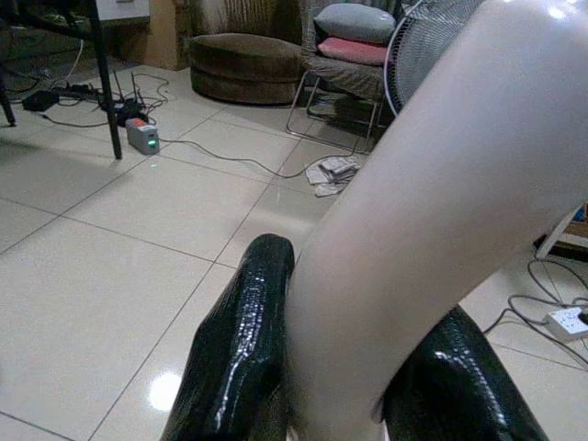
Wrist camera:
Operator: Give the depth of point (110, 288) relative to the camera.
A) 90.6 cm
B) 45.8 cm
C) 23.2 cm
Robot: A
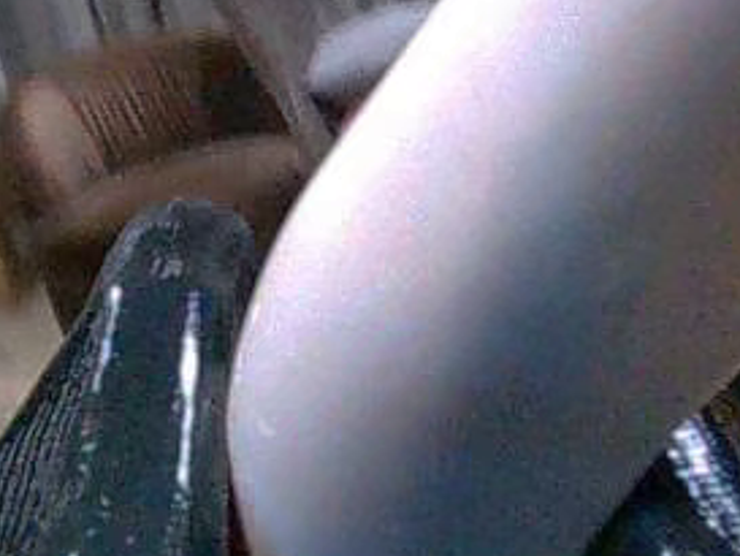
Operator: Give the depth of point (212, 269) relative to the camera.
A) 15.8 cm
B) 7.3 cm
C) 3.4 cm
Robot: B
